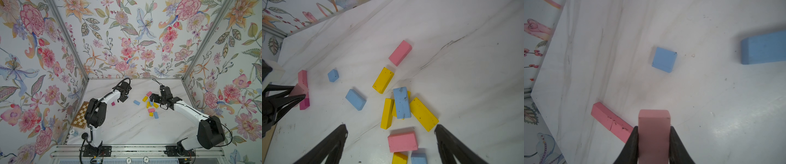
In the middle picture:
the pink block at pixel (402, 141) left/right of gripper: right
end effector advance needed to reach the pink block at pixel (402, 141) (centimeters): 6
